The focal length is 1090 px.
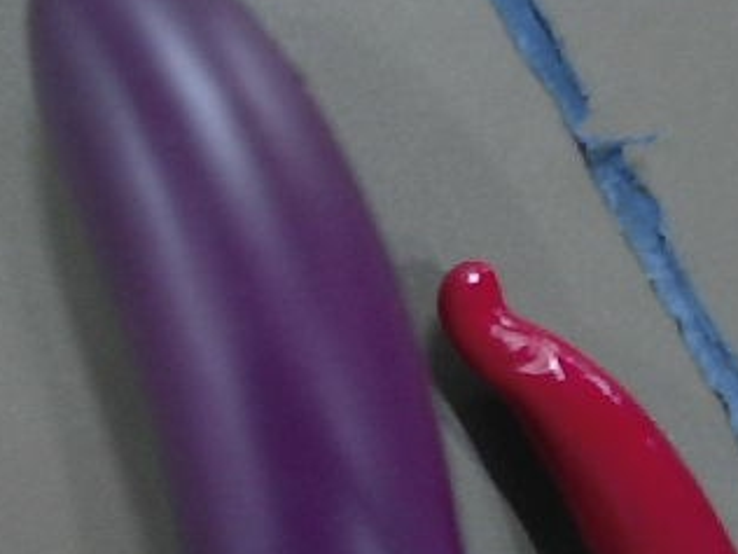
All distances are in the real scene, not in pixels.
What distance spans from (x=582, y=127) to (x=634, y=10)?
2.5 cm

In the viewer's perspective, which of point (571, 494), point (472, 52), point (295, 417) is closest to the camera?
point (295, 417)

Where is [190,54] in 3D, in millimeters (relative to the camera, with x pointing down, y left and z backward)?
(-32, 26, -157)

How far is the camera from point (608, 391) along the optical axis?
0.570 feet

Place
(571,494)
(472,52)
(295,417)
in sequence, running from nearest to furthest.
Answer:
1. (295,417)
2. (571,494)
3. (472,52)

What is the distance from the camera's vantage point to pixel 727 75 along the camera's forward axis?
0.206m

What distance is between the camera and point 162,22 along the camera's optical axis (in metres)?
0.158

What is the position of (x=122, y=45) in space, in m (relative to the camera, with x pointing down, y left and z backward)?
(-0.033, 0.036, -0.157)

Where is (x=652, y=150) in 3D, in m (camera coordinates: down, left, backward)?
(-0.023, -0.051, -0.200)

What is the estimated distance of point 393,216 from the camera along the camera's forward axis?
189 mm

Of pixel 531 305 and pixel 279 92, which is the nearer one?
pixel 279 92

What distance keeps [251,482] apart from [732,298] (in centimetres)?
10.0

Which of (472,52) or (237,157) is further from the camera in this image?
(472,52)

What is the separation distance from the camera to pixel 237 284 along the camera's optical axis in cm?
14.9

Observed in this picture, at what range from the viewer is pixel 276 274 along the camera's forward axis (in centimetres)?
14.9

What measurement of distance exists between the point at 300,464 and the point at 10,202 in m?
0.070

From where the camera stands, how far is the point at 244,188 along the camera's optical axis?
15.1 centimetres

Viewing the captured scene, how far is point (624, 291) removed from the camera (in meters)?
0.195

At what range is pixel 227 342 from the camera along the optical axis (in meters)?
0.148

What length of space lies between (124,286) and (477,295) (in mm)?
57

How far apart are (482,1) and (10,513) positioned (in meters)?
0.120

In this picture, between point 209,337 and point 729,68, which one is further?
point 729,68
